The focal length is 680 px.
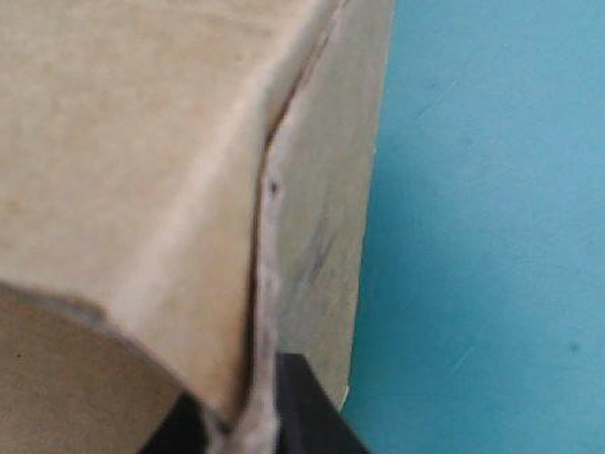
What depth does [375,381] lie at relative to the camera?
11.33 inches

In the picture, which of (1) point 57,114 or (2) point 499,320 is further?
(2) point 499,320

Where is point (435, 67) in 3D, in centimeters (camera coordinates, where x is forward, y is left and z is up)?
(29.5, -5.6, 6.8)

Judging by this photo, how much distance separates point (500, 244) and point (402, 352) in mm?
59

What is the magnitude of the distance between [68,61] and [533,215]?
23.5 centimetres

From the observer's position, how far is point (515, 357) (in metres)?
0.279

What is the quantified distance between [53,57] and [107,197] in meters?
0.024

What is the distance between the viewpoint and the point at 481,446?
0.279 m

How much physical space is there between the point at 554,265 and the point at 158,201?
241mm

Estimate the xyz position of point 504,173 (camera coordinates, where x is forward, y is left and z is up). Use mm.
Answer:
(286, -81, 22)

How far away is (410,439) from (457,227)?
3.47 inches

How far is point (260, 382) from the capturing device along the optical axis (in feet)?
0.285

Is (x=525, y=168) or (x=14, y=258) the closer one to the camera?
(x=14, y=258)

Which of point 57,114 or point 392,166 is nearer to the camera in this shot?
point 57,114

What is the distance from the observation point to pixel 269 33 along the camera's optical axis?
0.278 feet

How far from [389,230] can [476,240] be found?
35mm

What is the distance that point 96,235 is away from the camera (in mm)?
65

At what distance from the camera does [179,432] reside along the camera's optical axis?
8.9 centimetres

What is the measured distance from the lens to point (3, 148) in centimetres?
7.1

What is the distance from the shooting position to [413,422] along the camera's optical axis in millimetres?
284

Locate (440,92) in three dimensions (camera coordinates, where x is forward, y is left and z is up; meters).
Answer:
(0.294, -0.058, 0.057)
